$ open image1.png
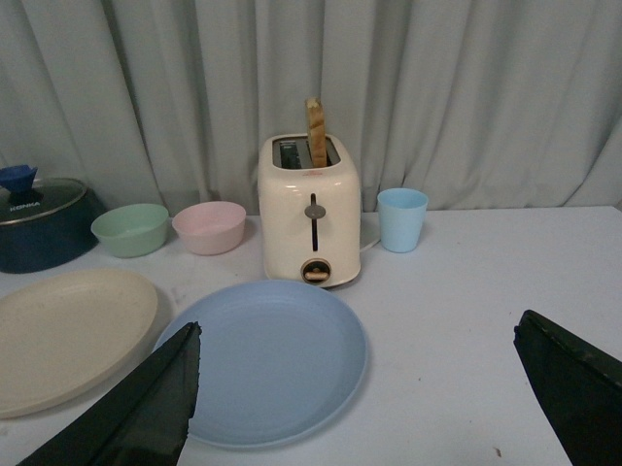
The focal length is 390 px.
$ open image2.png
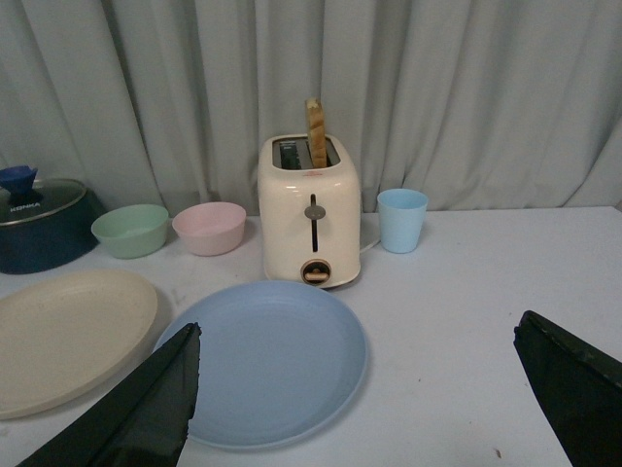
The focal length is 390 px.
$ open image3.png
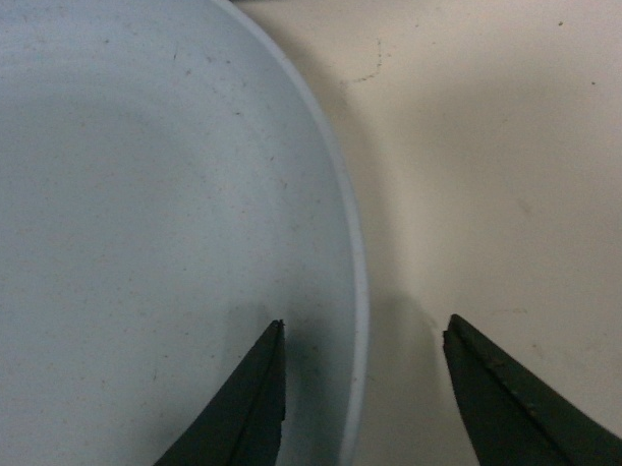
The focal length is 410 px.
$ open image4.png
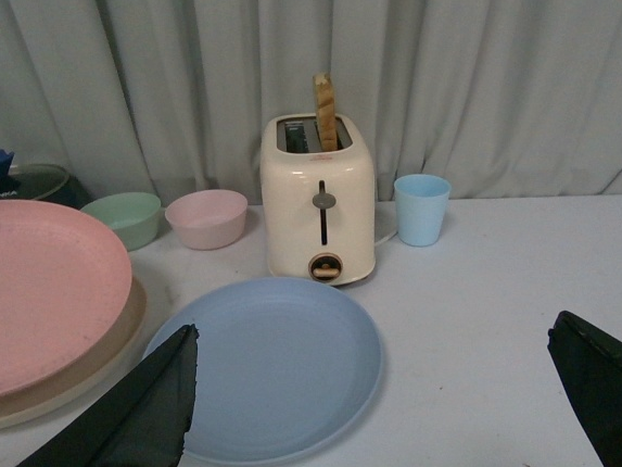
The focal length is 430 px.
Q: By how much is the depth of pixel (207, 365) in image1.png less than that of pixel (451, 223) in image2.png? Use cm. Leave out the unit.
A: 27.3
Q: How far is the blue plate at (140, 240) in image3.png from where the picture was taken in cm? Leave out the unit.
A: 11.7
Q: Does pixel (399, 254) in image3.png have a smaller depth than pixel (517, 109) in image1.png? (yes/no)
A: yes
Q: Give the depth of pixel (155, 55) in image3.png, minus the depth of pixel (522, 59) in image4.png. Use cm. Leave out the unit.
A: -46.7
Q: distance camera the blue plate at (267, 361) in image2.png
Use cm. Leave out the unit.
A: 42.4
